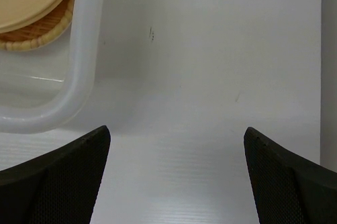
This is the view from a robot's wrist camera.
[request] I need the distance from the fingertips to the woven plate at 33,36.
A: 0.411 m B: 0.214 m
[reply] B
